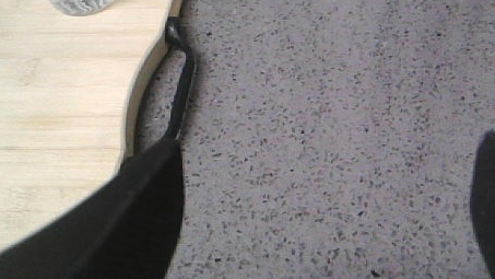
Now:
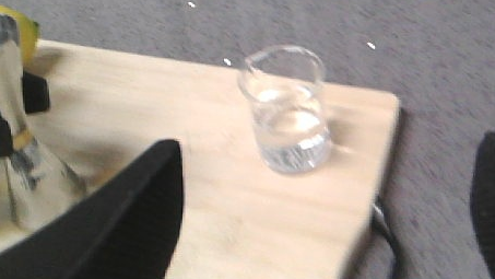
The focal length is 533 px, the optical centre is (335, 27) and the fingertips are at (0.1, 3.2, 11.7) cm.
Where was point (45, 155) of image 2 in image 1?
out of view
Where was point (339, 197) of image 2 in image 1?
[133, 23]
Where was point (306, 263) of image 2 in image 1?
[103, 77]
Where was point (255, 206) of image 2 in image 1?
[51, 45]
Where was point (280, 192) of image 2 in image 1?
[75, 30]
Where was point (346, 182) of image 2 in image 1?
[140, 10]
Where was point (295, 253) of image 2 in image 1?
[93, 72]
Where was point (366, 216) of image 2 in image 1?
[159, 32]
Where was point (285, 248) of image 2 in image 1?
[83, 71]
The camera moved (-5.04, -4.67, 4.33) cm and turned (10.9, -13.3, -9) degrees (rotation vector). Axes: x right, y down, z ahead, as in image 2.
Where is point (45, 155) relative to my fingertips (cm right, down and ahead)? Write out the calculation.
In image 1: out of view, so can't triangulate
Depth ≈ 29.5 cm
Right of the camera ≈ -15.8 cm
Down from the camera ≈ 7.0 cm
Offset = (right, down, depth) - fingertips = (-15.8, 7.0, 29.5) - (0.1, 3.2, 11.7) = (-15.9, 3.8, 17.8) cm
Between the fingers? no
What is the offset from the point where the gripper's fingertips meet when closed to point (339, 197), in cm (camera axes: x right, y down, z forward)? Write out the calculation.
In image 1: (133, 23)
Lens distortion: small
Corrected for the turn = (133, 23) rotated by (-10.9, 13.3, 9) degrees = (259, 102)
Parallax in y = 102 - 197 = -95 px
Pixels from centre = 102 - 27 = 75 px
Depth = (focal length × move down - pixels from centre × move ahead) / parallax = (533 × (-4.67) - 75 × 4.33) / (-95) = (-2489.11 - 324.75) / (-95) = -2813.86 / (-95) = 29.6 cm
Right of the camera = (x - centre x) × depth / focal length = (339 - 335) × 29.6 / 533 = 0.2 cm
Down from the camera = (y - centre y) × depth / focal length = (197 - 27) × 29.6 / 533 = 9.4 cm
Offset = (right, down, depth) - fingertips = (0.2, 9.4, 29.6) - (0.1, 3.2, 11.7) = (0.1, 6.2, 17.9) cm
Between the fingers? no
